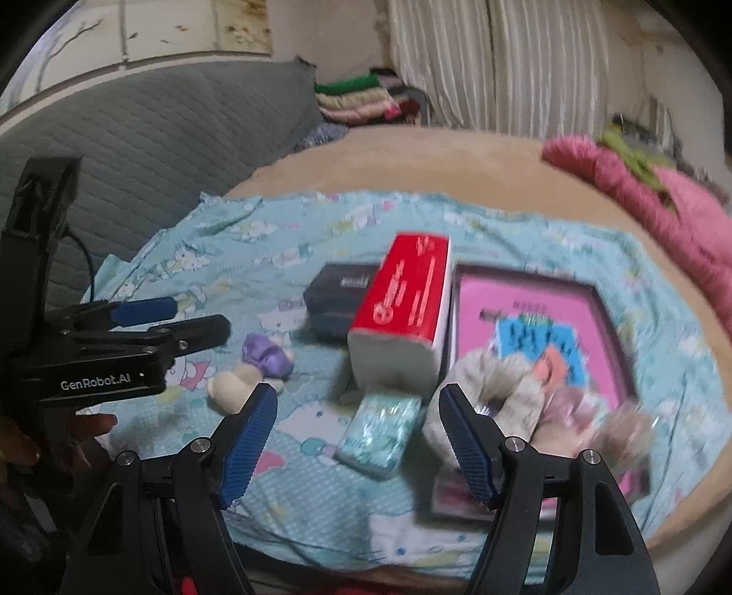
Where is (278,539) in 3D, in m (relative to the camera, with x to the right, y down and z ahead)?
(-0.075, 0.208, 0.190)

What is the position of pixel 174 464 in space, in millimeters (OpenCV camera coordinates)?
(-56, 45, 62)

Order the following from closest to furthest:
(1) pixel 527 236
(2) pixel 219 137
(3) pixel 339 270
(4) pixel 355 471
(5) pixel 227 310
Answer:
(4) pixel 355 471, (3) pixel 339 270, (5) pixel 227 310, (1) pixel 527 236, (2) pixel 219 137

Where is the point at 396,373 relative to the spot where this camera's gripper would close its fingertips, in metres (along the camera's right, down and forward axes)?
(0.031, 0.017, 0.115)

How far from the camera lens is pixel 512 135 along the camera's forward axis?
2.056 metres

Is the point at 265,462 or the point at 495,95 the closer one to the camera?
the point at 265,462

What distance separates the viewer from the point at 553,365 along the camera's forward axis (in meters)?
0.235

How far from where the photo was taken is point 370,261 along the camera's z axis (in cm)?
45.2

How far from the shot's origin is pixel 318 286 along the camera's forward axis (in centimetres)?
31.7

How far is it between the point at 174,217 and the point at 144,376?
2.662 ft

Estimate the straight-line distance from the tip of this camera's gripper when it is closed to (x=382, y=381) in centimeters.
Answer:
13.2

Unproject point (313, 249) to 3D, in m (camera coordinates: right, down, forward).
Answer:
(-0.085, -0.115, 0.495)

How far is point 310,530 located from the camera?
0.609 ft

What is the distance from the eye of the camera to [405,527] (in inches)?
6.86

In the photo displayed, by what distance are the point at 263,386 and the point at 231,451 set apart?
0.136 ft

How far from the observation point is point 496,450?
74 mm

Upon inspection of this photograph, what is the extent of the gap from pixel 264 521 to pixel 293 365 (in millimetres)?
173

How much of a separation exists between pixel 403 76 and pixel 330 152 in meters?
1.781

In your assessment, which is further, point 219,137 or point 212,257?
point 219,137

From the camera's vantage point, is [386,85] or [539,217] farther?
[386,85]

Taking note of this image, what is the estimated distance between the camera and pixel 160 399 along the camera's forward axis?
281 mm

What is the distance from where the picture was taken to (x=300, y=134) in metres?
1.312

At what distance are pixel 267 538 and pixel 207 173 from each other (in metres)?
1.004

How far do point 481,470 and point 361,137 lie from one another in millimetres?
1536

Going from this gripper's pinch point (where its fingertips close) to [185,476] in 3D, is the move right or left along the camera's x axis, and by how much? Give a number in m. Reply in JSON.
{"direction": "left", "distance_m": 0.051}

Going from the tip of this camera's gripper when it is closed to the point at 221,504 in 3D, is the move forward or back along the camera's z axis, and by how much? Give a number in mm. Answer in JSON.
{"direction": "back", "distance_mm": 71}

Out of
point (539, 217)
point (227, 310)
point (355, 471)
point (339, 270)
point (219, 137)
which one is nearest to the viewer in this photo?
point (355, 471)
